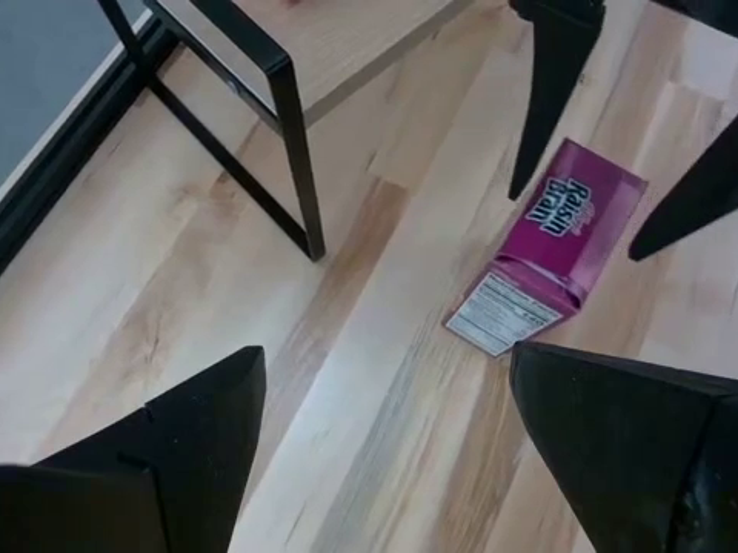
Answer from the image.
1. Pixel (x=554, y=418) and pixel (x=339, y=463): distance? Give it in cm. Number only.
22.9
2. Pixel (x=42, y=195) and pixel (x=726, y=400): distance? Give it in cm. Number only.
39.1
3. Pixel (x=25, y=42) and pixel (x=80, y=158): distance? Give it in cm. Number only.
145.2
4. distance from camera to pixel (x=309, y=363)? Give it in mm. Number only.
317
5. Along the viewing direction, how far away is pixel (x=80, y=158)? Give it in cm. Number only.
35.4
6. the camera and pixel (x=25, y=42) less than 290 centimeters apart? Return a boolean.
True
